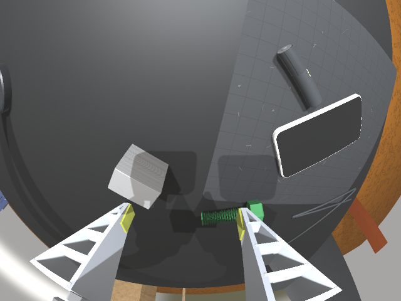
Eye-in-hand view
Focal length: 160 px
the block side relative to gripper (left/right):
left
gripper tip distance to the phone (mm):
172
required gripper move to reach the bolt (mm):
52 right, 87 down and 77 forward
